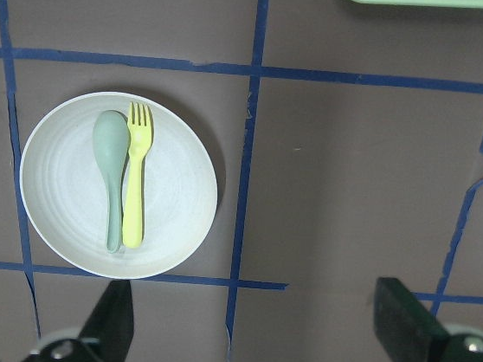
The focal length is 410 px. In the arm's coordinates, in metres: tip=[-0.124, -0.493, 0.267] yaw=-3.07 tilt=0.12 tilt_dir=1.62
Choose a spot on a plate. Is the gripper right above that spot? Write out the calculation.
Plate: pixel (63, 191)
Going straight down, the gripper lands at: (240, 143)
Offset right in the image ≈ -0.189 m
Offset up in the image ≈ -0.047 m
Image right, in the arm's axes = (cos(yaw), sin(yaw)) = (cos(-3.07), sin(-3.07)) = (-0.997, -0.072)
Image up, in the arm's axes = (-sin(yaw), cos(yaw)) = (0.072, -0.997)
Move = offset right * image right + offset up * image up = -0.189 * (-0.997, -0.072) + (-0.047) * (0.072, -0.997) = (0.185, 0.060) m
Goal = tip + move = (-0.124, -0.493) + (0.185, 0.060) = (0.061, -0.433) m
Length of the move = sqrt(0.185^2 + 0.060^2) = 0.194 m
Lined up (within 0.02 m)? 0.194 >= 0.02, so no
